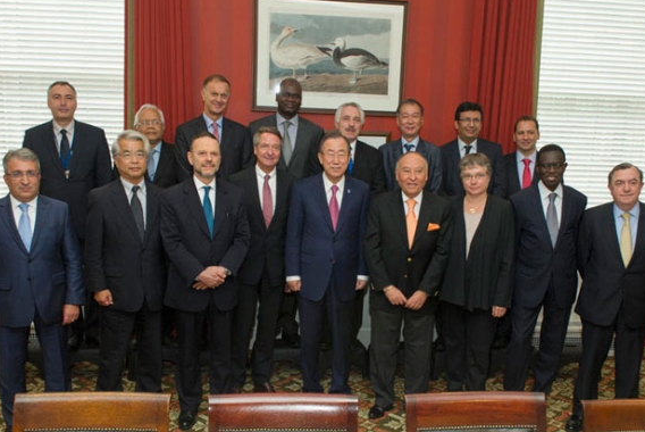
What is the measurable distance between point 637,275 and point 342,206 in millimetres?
1713

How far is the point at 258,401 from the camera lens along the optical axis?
6.15ft

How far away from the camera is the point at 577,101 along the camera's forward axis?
5.47m

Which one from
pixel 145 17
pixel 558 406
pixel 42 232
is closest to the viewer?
pixel 42 232

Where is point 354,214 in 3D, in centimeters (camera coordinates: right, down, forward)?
(19, -1, 362)

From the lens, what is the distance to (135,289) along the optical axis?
337cm

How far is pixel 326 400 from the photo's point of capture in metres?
1.88

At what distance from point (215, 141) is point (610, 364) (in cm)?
363

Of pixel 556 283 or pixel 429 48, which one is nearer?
pixel 556 283

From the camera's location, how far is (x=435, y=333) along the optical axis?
15.4 ft

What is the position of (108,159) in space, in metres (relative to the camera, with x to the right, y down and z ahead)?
(-1.45, -0.38, 4.11)

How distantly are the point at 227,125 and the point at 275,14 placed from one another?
1.32 metres

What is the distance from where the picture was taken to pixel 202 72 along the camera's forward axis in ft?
16.3

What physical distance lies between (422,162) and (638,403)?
187cm

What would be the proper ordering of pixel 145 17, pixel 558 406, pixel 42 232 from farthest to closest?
pixel 145 17 > pixel 558 406 > pixel 42 232

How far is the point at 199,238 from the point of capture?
132 inches

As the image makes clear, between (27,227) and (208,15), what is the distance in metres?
2.54

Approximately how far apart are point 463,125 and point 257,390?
2359 millimetres

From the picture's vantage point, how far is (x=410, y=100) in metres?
4.32

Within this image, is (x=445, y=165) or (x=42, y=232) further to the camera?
(x=445, y=165)

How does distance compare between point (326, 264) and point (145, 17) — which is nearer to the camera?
point (326, 264)

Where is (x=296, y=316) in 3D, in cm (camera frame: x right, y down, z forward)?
(-20, 78, 470)

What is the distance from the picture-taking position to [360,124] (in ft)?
13.8
